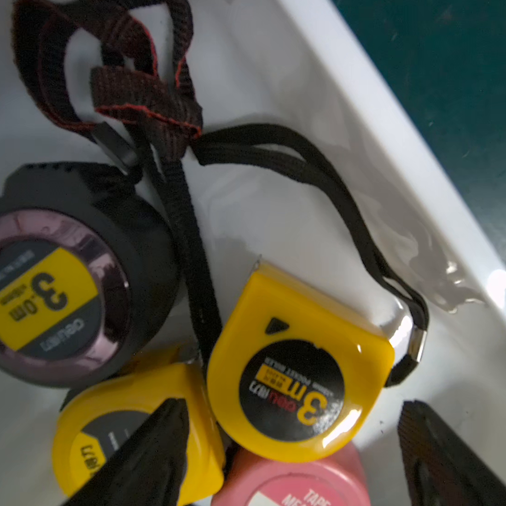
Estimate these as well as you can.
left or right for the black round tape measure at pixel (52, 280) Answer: For the black round tape measure at pixel (52, 280), it's left.
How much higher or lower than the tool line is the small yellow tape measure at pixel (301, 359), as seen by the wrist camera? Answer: About 0.9 cm up.
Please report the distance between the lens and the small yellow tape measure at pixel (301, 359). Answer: That's 10.3 cm.
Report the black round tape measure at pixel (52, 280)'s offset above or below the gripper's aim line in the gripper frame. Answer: For the arm to point straight at the black round tape measure at pixel (52, 280), its up/down shift in the tool frame is 4.1 cm up.
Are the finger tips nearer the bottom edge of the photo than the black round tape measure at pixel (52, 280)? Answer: Yes.
